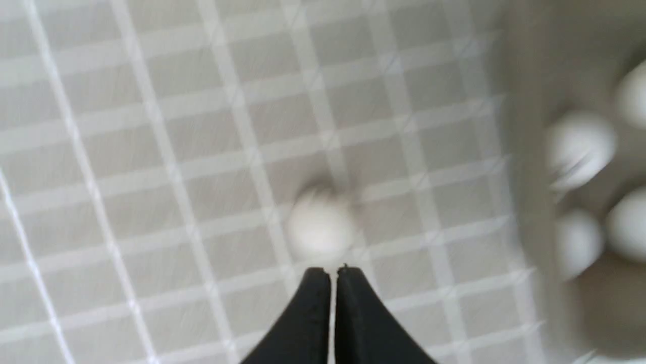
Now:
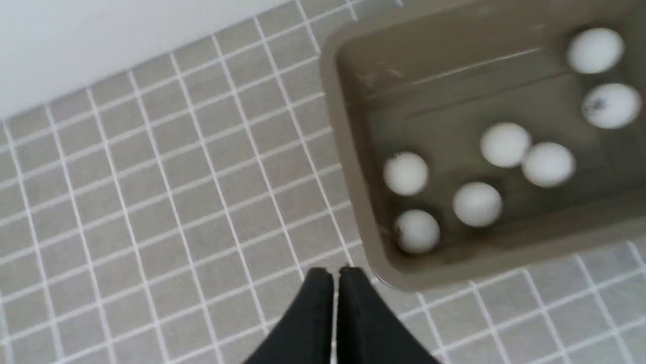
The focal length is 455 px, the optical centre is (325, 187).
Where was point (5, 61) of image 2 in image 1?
out of view
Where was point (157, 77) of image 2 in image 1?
out of view
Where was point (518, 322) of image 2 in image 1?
out of view
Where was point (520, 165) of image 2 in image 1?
out of view
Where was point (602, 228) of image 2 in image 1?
out of view
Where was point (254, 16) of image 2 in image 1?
out of view
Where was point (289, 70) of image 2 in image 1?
out of view
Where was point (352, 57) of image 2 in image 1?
out of view
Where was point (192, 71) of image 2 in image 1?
out of view
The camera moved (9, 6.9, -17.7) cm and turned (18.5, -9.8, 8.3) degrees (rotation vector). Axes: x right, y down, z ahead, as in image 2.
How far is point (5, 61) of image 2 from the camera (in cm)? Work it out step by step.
Same point in image 1: out of view, so can't triangulate
Depth ≈ 45.1 cm
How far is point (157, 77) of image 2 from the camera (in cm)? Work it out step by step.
Same point in image 1: out of view, so can't triangulate
Depth ≈ 47.3 cm
